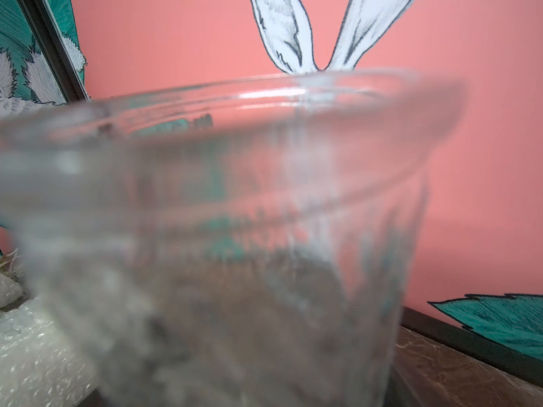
<question>Find the distance between point <502, 155> and the camera. Report lengths in centimetres.</question>
<answer>About 16.1 centimetres from the camera.</answer>
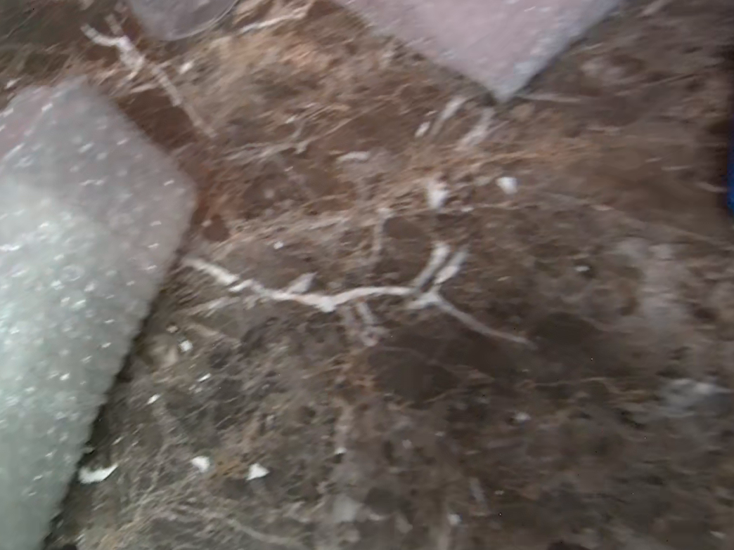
<question>Find the distance between point <376, 211> and the camera. Report lengths in centimetres.</question>
<answer>About 23.4 centimetres from the camera.</answer>
